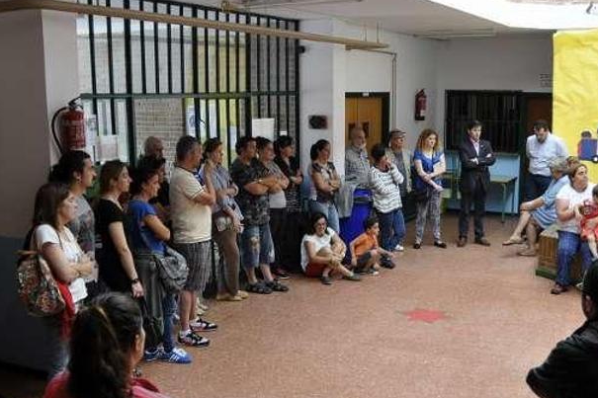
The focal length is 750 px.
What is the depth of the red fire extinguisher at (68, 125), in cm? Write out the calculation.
Edges: (71, 99), (70, 150)
True size ≈ 31.6 cm
Size in the image = sqrt((71 - 70)^2 + (150 - 99)^2) = 51 px
Distance = focal length * true size / size in the image = 750 * 31.6 / 51 = 464.7 cm
